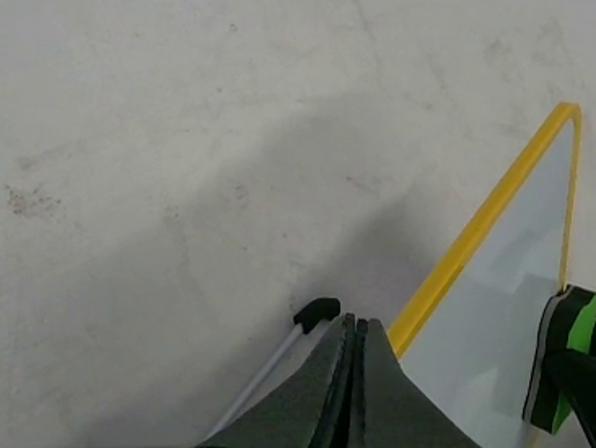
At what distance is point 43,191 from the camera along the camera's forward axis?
0.272 metres

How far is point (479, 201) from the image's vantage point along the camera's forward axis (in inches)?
16.31

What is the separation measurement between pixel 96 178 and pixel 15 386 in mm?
90

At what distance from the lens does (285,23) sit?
36.5 cm

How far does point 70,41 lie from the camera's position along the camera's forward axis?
0.971 ft

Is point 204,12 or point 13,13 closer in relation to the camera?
point 13,13

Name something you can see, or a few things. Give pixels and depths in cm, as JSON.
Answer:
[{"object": "eraser", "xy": [556, 329], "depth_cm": 28.3}]

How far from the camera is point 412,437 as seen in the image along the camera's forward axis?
7.7cm

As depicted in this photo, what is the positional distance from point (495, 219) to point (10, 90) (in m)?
0.201

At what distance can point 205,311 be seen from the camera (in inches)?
11.53

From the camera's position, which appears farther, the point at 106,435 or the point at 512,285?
the point at 106,435

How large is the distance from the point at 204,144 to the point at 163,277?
6.9cm

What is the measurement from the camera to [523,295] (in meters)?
0.249

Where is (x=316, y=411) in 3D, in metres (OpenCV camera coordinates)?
(0.003, 0.026, 0.089)

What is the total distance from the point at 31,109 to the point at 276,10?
147 millimetres

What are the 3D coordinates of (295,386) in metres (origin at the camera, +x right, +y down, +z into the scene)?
(0.000, 0.025, 0.099)

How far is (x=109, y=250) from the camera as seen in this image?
0.279 metres

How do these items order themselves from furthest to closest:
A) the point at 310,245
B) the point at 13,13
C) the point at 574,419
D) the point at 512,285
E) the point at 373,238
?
the point at 574,419 → the point at 373,238 → the point at 310,245 → the point at 13,13 → the point at 512,285
